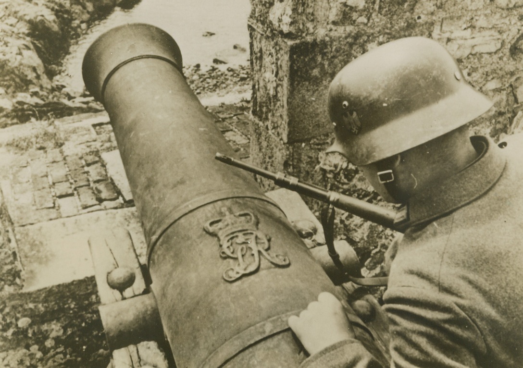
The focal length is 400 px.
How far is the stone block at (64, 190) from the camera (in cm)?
416.0
